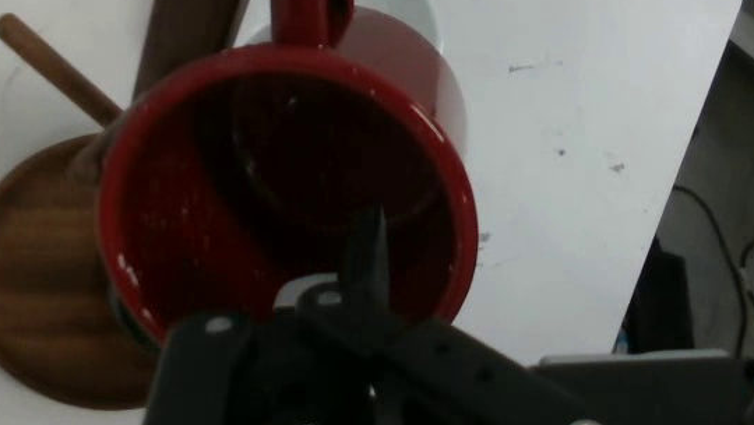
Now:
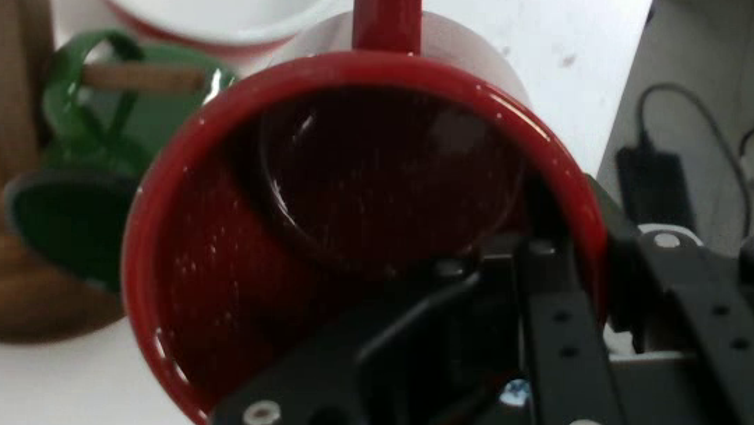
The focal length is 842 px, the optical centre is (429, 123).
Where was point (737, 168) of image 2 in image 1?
[737, 278]
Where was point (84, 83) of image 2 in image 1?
hidden
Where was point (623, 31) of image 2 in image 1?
[670, 145]
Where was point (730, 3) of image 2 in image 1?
[745, 114]
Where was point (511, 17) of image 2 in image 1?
[568, 119]
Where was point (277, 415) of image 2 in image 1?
on the gripper
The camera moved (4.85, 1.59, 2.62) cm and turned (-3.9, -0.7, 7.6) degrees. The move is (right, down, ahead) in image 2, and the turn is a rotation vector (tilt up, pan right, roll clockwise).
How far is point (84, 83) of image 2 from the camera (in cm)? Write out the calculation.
In image 1: hidden, so can't triangulate
Depth by eye ≈ 29.3 cm
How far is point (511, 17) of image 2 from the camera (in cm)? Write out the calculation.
In image 1: (568, 119)
Lens distortion: small
Corrected for the turn = (568, 119) rotated by (3.9, 0.7, -7.6) degrees = (573, 43)
Parallax in x = 573 − 511 = 62 px
Pixels from centre = 573 − 429 = 144 px
Depth = (focal length × move right − pixels from centre × move ahead) ÷ parallax = (842 × 4.85 − 144 × 2.62) ÷ 62 = (4083.7 − 377.28) ÷ 62 = 3706.42 ÷ 62 = 59.8 cm
